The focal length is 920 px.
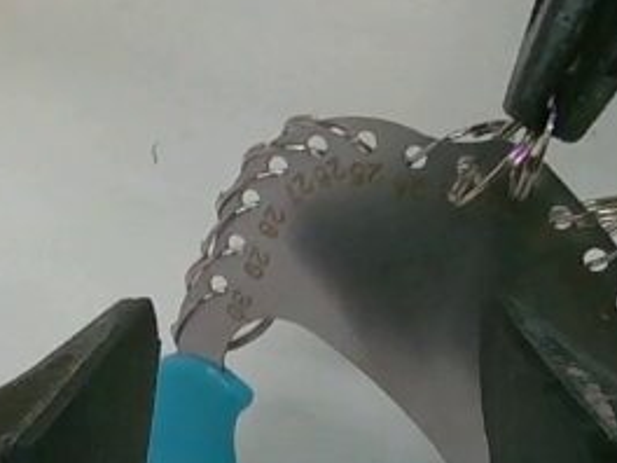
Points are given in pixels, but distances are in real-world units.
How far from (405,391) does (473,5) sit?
7.76 inches

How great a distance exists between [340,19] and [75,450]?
26.5 cm

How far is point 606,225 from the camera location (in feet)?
0.496

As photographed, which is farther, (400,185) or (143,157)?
(143,157)

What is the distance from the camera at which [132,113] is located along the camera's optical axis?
1.117 feet

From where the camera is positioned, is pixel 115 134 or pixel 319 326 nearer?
pixel 319 326

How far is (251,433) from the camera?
10.27 inches

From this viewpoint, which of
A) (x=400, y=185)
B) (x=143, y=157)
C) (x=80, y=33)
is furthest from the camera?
(x=80, y=33)

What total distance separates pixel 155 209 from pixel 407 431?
0.390 feet

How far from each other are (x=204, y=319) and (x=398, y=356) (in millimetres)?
40

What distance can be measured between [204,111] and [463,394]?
7.55 inches

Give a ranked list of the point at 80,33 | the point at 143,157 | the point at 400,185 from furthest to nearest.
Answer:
the point at 80,33 → the point at 143,157 → the point at 400,185

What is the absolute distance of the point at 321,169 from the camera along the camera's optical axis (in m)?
0.167

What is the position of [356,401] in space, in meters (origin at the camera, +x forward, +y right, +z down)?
(0.259, 0.014, 0.048)

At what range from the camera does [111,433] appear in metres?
0.116

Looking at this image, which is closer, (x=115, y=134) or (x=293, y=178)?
(x=293, y=178)

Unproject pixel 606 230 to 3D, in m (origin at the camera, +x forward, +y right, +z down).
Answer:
(0.149, 0.049, 0.000)

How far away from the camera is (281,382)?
0.267m

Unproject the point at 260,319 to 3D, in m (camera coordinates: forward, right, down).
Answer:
(0.180, -0.009, 0.017)

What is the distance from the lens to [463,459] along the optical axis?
174mm

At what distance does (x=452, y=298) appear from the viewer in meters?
0.162

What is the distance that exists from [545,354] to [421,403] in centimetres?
6.3

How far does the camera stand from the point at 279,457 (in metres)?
0.256
